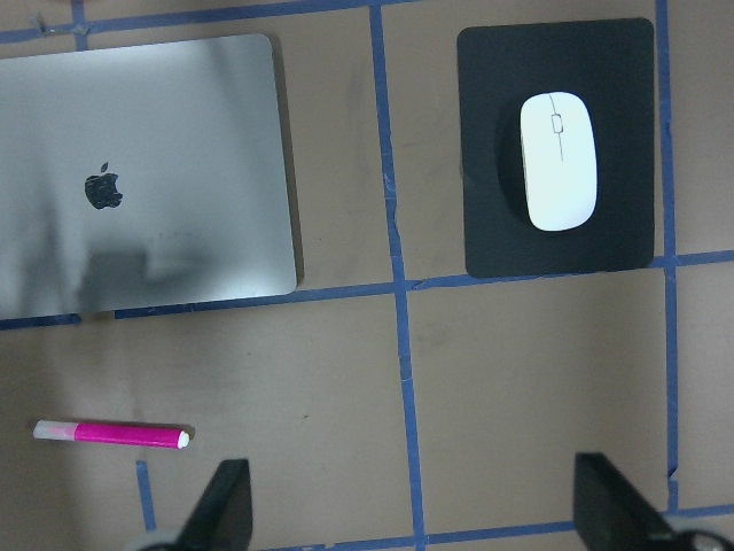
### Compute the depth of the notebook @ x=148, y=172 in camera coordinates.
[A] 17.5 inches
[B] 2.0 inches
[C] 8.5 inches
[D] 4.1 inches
[A]

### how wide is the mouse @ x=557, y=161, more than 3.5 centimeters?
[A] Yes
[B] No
[A]

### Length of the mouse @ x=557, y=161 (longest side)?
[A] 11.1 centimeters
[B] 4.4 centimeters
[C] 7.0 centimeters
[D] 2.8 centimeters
[A]

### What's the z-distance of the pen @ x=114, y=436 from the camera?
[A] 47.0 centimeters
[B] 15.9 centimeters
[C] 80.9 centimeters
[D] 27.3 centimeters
[A]

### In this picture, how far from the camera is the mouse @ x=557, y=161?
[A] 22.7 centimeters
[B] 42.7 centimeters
[B]

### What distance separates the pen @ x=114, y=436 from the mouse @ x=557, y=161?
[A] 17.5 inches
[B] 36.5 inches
[A]

